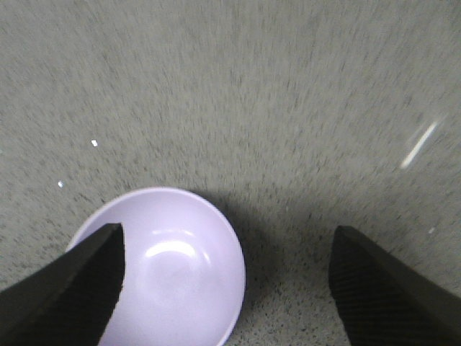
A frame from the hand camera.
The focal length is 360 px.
Measured at the fingertips, my distance to the bowl is 7 in.
